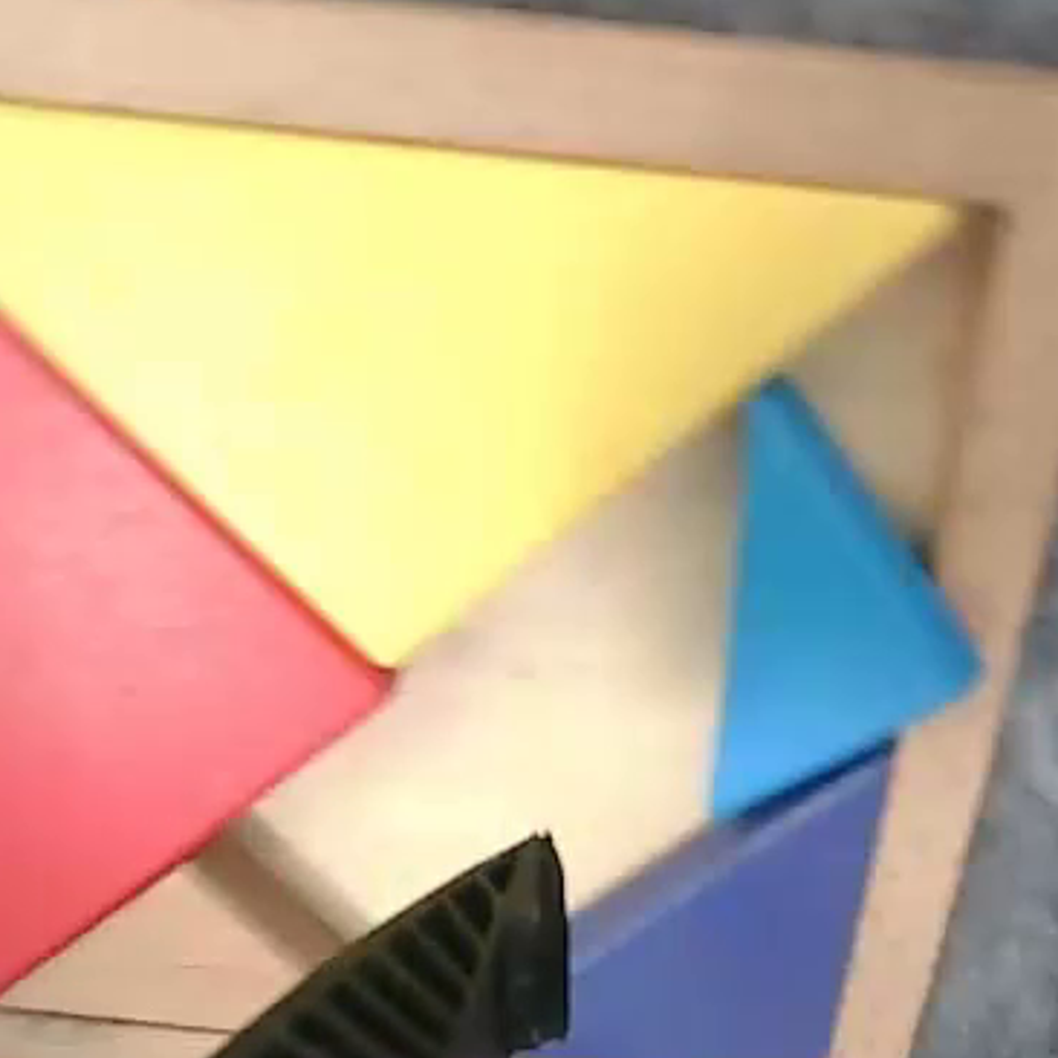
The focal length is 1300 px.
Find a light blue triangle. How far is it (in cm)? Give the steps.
Pixel: (819, 611)
Edge pixels: (732, 598), (957, 615)
Size in pixels = √((957 - 732)² + (615 - 598)²) = 226 px
Real size ≈ 2.4 cm
Distance = focal length × real size / size in pixels = 1300 × 2.4 / 226 = 13.8 cm
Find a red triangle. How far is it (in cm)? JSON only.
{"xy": [36, 622], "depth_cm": 14.6}
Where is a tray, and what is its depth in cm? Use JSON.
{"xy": [1039, 420], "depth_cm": 13.1}
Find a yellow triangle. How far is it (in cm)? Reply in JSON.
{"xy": [385, 362], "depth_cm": 13.3}
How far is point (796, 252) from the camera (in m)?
0.13
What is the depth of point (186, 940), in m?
0.17
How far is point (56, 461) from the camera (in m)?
0.14
